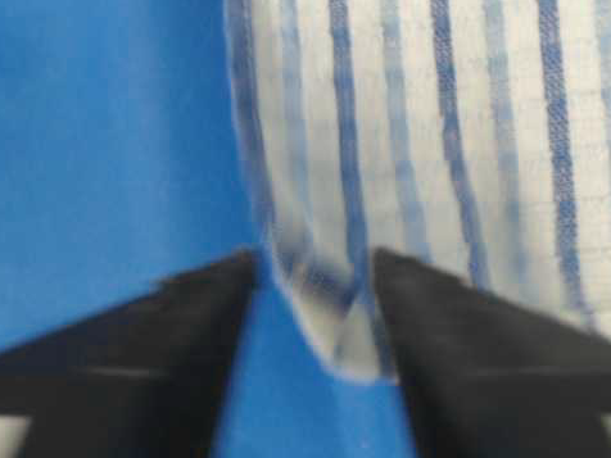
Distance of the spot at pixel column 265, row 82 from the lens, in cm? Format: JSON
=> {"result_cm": 22.4}
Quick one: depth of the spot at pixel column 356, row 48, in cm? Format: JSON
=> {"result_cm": 21.8}
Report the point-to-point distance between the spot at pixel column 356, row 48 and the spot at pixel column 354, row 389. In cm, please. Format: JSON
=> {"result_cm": 8.9}
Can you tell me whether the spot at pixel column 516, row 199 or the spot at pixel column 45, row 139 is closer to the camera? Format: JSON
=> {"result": "spot at pixel column 516, row 199"}
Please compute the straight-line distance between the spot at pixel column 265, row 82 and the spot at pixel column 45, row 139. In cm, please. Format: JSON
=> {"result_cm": 6.7}
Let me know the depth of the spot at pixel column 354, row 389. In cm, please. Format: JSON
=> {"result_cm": 21.4}
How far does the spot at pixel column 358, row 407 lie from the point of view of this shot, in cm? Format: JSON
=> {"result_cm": 21.4}
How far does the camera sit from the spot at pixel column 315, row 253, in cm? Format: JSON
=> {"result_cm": 21.8}
